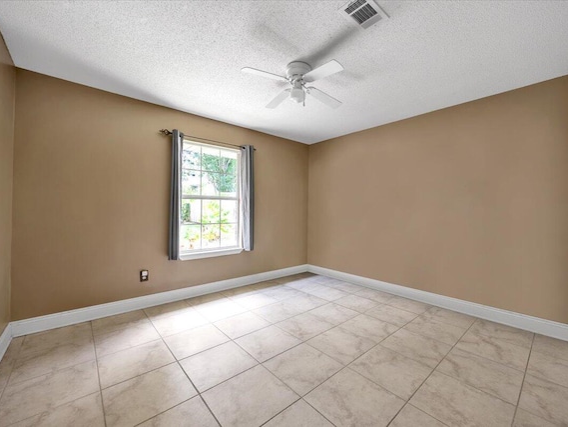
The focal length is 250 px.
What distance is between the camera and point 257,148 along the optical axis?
14.2 feet

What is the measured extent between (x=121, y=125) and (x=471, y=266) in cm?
454

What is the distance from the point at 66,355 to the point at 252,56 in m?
3.02

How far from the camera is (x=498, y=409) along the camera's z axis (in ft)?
4.88

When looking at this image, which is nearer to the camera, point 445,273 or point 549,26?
point 549,26

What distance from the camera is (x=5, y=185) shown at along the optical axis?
2343 mm

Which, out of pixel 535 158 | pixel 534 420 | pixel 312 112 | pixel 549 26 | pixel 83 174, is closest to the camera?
pixel 534 420

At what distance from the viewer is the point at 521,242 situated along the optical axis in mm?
2503

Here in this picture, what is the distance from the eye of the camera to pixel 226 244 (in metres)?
4.12

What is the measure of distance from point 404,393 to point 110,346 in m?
2.49

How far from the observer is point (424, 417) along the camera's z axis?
145cm

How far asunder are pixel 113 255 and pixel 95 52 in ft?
6.83

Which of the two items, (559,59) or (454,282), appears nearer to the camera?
(559,59)

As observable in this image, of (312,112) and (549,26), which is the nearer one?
(549,26)

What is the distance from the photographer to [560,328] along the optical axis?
2257 mm

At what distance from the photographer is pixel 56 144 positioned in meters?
2.75

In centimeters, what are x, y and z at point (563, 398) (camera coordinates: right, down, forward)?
(187, 123, 155)

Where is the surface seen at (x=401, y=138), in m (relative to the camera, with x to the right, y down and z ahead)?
(1.75, -1.11, 3.57)

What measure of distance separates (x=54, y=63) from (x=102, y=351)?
2.68 metres

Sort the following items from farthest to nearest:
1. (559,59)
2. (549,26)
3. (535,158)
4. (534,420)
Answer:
(535,158)
(559,59)
(549,26)
(534,420)

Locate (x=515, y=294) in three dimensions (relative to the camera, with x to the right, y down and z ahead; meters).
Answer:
(2.50, 0.87, 2.53)

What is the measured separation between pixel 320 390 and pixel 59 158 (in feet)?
10.9

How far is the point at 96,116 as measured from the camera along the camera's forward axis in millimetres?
2961
